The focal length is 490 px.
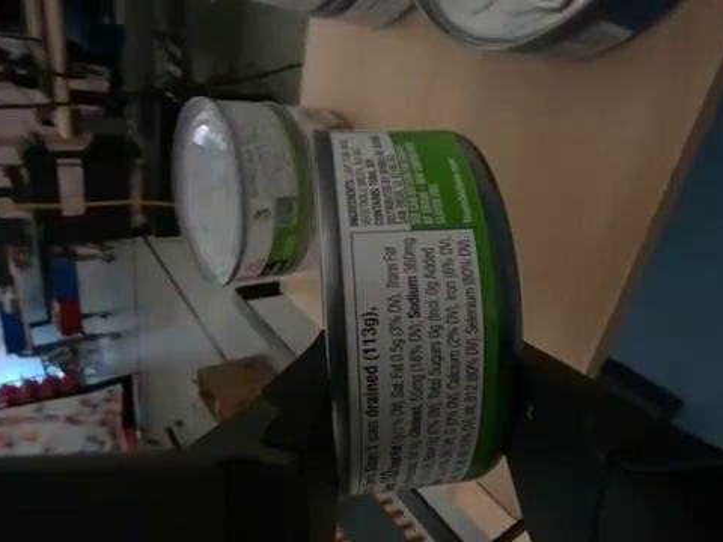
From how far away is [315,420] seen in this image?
2.67 inches

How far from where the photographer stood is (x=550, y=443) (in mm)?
73

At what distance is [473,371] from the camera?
0.271 feet

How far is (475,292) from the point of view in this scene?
8.3 centimetres

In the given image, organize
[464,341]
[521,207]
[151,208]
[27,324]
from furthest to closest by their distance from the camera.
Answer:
1. [27,324]
2. [151,208]
3. [521,207]
4. [464,341]

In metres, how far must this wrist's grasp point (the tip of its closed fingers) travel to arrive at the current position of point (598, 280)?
0.07

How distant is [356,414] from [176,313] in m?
3.85

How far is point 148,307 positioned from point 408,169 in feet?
15.37

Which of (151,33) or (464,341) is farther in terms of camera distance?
(151,33)

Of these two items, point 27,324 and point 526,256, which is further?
point 27,324

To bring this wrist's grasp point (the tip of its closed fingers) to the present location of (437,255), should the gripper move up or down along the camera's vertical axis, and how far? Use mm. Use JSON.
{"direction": "up", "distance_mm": 23}

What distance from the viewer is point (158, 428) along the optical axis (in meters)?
4.71

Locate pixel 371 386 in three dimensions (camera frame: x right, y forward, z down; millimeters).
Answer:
(2, 81, 19)

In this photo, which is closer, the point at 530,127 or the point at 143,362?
the point at 530,127

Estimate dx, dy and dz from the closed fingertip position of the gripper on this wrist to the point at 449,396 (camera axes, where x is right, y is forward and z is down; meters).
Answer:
(0.000, -0.026, 0.002)

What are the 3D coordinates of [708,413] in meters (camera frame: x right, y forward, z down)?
(0.189, 0.254, 0.077)

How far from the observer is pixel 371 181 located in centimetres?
8.7

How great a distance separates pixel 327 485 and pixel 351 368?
0.063 feet

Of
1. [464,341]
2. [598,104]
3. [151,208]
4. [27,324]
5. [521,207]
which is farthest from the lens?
[27,324]

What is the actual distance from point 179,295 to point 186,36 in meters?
1.75

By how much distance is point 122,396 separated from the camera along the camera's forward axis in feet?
17.95

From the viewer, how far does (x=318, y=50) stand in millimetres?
248

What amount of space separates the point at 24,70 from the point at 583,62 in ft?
9.37

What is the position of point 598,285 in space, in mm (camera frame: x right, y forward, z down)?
(73, 147, 4)

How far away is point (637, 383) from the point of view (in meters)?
0.28

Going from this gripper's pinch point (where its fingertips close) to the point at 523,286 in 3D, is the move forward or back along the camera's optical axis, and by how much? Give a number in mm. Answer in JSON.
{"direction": "forward", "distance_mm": 60}

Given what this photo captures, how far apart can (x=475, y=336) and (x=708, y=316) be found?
0.23 meters
